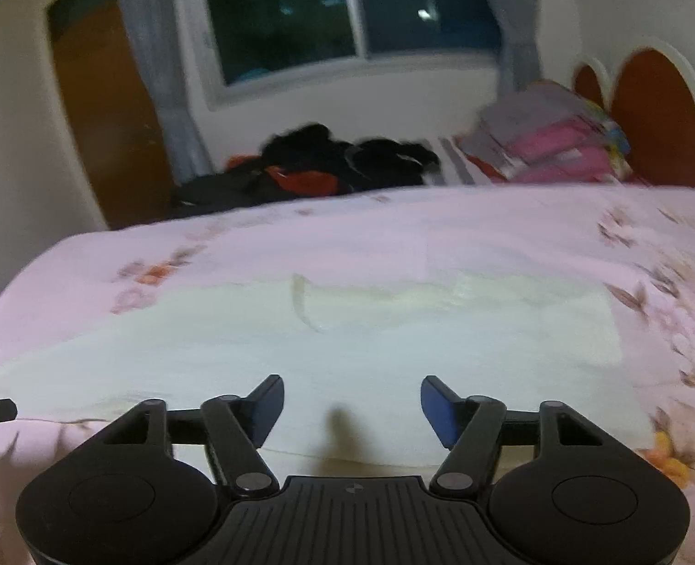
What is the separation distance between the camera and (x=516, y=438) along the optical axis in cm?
8.0

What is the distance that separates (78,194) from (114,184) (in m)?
0.41

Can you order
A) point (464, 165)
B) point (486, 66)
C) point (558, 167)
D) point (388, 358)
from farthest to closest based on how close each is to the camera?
point (486, 66), point (464, 165), point (558, 167), point (388, 358)

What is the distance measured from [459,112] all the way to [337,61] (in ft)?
2.35

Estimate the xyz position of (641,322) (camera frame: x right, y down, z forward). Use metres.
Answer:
(0.256, 0.031, 0.216)

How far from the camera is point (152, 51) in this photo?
4.372 feet

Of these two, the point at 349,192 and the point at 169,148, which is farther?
the point at 169,148

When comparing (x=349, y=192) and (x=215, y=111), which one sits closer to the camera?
(x=349, y=192)

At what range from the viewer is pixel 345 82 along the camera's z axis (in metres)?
1.61

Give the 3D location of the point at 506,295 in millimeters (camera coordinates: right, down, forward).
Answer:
(132, 10, 263)

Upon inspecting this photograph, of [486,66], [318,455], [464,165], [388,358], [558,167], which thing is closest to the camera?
[318,455]

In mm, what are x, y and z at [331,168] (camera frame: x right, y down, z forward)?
(-57, -414, 1194)

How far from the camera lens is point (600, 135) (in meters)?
0.94

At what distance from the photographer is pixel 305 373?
237mm

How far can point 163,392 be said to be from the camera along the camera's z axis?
23.9 centimetres

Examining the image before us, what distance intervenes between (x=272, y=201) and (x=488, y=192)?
0.79m

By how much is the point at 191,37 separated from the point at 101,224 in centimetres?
160.6

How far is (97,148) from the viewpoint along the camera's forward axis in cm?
182.5

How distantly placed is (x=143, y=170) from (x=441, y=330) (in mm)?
2351

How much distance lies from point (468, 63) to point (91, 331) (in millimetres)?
1934

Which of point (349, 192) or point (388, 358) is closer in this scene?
point (388, 358)

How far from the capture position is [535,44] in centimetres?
126.3

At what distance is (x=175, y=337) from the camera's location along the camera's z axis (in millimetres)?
291
